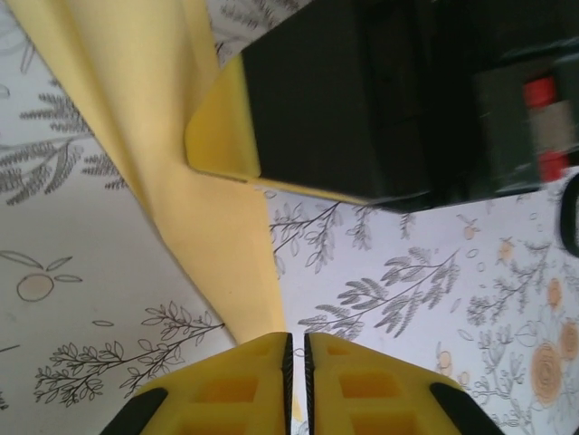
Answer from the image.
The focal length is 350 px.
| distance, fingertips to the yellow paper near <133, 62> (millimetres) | 102 |
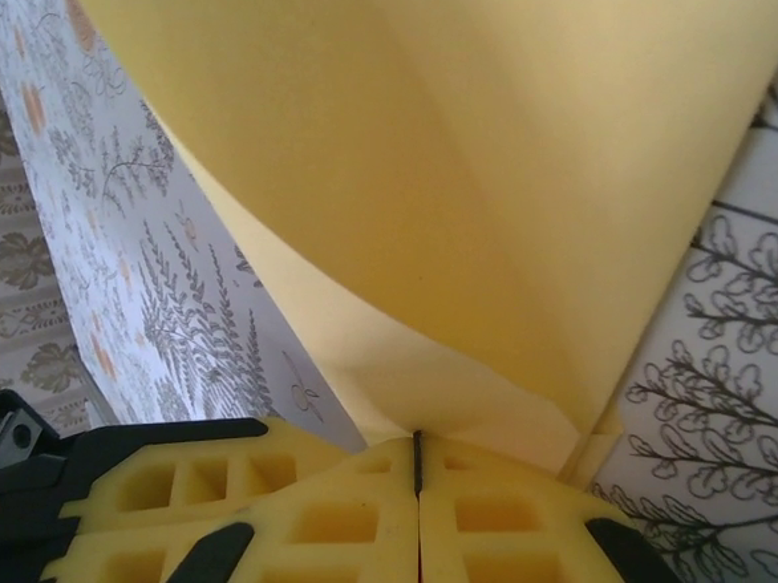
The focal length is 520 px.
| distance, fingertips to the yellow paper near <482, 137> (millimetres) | 59 |
